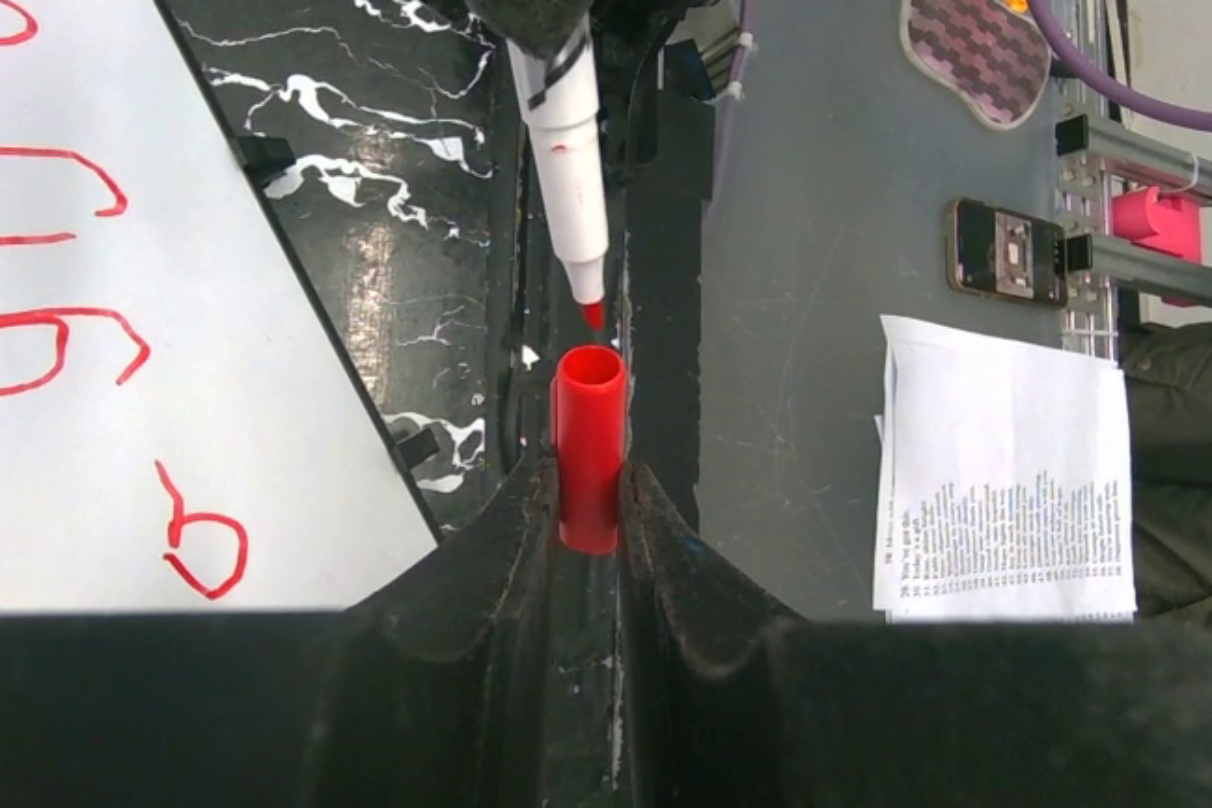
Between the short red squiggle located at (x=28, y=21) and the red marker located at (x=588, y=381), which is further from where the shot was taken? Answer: The short red squiggle sits farther back.
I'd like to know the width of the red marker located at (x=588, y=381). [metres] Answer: Close to 0.011 m.
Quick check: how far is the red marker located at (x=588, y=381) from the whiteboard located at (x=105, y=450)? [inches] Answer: roughly 8.4 in
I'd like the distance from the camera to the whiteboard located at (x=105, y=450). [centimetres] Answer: About 26.6 cm from the camera.
